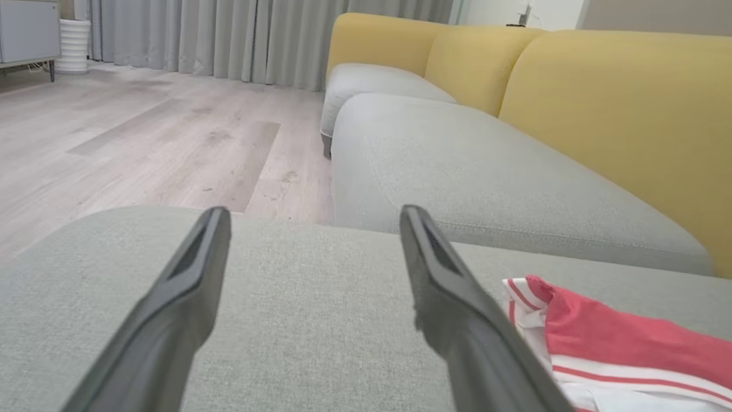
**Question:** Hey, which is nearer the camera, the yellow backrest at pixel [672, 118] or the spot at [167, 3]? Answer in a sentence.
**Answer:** It looks like the yellow backrest at pixel [672, 118] is nearer.

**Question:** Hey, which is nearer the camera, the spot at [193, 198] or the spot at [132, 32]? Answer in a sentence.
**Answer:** It looks like the spot at [193, 198] is nearer.

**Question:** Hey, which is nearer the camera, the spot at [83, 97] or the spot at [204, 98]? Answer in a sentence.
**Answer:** It looks like the spot at [83, 97] is nearer.

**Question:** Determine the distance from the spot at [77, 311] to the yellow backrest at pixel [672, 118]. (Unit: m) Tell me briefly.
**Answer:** Best guess: 1.06 m.

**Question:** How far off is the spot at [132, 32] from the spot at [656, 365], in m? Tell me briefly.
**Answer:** Roughly 4.06 m in a straight line.

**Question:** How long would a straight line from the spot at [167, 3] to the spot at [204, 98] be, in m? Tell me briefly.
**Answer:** Looks like 1.29 m.

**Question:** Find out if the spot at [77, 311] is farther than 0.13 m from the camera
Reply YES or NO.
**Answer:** YES

